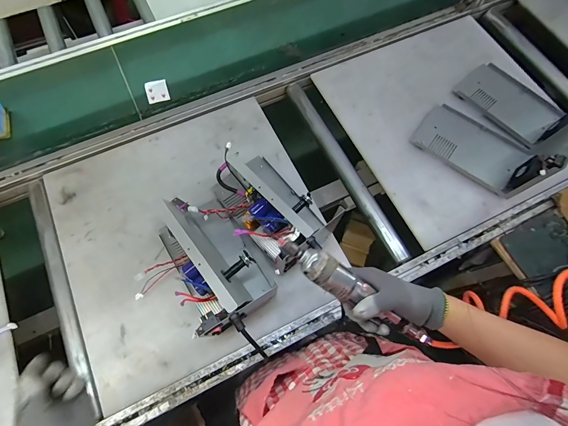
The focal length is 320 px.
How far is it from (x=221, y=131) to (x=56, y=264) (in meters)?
0.515

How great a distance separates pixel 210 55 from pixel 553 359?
0.972m

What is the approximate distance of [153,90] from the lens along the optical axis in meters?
0.885

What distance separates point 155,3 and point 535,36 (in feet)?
4.121

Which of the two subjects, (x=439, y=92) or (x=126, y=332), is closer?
(x=126, y=332)

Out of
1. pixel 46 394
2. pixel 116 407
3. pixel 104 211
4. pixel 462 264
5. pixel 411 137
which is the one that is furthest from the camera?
pixel 462 264

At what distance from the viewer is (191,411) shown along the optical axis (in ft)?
3.642

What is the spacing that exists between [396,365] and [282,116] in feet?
2.877

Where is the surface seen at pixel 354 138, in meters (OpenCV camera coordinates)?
(0.192, -0.204, 0.882)

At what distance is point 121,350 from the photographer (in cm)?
66.1

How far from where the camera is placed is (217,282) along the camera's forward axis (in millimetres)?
542

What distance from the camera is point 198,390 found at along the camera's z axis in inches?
25.17

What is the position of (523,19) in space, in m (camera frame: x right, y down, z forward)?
(0.804, -0.650, 1.090)

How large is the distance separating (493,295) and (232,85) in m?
0.976

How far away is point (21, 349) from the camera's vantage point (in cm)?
83.1

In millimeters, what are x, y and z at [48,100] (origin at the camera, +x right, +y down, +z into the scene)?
(-648, -309, 865)

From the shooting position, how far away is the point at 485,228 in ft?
2.625

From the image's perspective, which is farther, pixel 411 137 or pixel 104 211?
pixel 411 137

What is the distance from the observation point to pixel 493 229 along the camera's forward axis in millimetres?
795

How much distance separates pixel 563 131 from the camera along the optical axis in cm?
76.2

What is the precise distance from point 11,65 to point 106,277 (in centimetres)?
74.8

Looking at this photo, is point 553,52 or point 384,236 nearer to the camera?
point 384,236

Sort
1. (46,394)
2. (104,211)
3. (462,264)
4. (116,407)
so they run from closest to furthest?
(46,394), (116,407), (104,211), (462,264)
